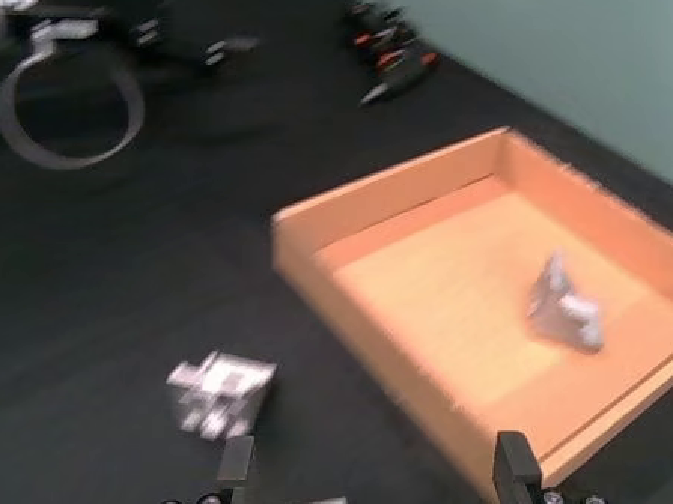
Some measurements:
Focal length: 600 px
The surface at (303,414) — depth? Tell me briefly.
Looks like 11.7 inches.
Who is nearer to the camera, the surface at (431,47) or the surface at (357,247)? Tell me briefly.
Closer: the surface at (357,247)
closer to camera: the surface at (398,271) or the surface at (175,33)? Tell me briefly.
The surface at (398,271).
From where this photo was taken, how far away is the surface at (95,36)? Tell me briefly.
14.3 inches from the camera.
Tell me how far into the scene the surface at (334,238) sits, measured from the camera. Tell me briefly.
Roughly 15.3 inches from the viewpoint.
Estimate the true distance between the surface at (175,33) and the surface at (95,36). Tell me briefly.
About 10.2 inches.
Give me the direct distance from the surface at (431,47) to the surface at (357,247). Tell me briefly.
13.3 inches
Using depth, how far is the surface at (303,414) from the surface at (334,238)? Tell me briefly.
Close to 5.1 inches.
